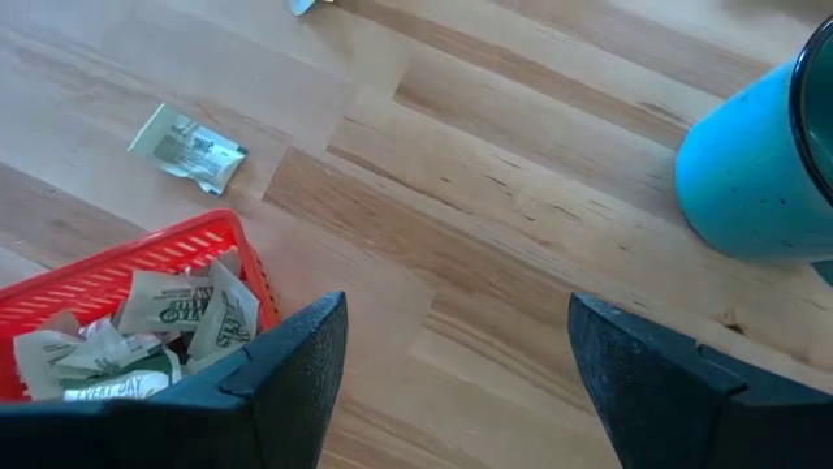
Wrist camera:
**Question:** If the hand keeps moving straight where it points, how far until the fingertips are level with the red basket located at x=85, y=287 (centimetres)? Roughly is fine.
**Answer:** Around 9 centimetres to go.

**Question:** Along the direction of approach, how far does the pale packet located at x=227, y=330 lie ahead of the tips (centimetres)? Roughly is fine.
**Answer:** The pale packet located at x=227, y=330 is 9 centimetres ahead.

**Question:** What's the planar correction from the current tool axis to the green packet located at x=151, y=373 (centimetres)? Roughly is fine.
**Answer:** Move 14 centimetres left and 8 centimetres down.

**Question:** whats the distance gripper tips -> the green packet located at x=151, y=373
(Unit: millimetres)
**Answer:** My estimate: 173 millimetres.

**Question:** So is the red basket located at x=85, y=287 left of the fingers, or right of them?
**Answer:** The answer is left.

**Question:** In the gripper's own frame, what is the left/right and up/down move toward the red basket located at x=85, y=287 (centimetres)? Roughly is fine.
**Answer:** It's 18 centimetres left and 4 centimetres down in the gripper's frame.

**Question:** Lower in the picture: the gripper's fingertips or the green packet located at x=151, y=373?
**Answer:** The green packet located at x=151, y=373 is lower in the picture.

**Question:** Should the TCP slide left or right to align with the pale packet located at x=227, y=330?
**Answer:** Looks like left.

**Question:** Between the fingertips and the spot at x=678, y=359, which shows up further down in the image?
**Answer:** The spot at x=678, y=359 is further down in the image.

